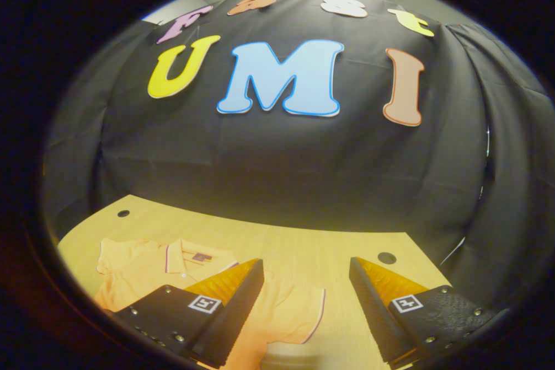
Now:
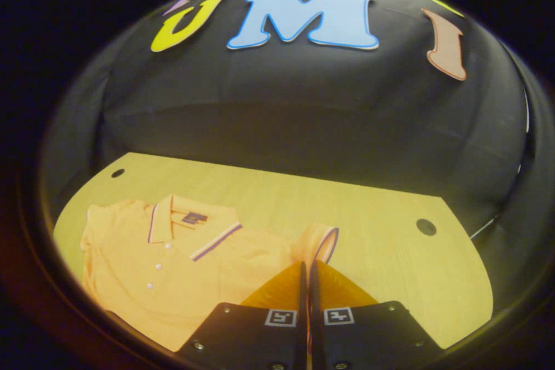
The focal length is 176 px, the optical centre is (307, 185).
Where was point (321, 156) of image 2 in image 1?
[297, 209]
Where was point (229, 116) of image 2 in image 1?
[222, 176]
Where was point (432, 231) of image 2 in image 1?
[392, 261]
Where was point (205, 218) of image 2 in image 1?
[210, 257]
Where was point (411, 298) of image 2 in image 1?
hidden
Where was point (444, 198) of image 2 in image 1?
[408, 232]
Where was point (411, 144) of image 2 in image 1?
[370, 193]
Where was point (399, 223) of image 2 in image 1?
[363, 257]
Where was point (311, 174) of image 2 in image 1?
[290, 223]
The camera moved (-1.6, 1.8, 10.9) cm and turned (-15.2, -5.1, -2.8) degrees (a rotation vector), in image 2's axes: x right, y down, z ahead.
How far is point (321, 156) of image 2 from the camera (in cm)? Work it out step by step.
Match in image 1: (297, 209)
Lens distortion: small
Corrected for the turn = (297, 209) rotated by (15.2, 5.1, 2.8) degrees = (313, 162)
Parallax in x = 313 − 321 = -8 px, too small to triangulate
Depth ≈ 39.7 cm
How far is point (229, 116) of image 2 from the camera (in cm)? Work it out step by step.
Match in image 1: (222, 176)
Lens distortion: too large to triangulate
Depth ≈ 35.6 cm
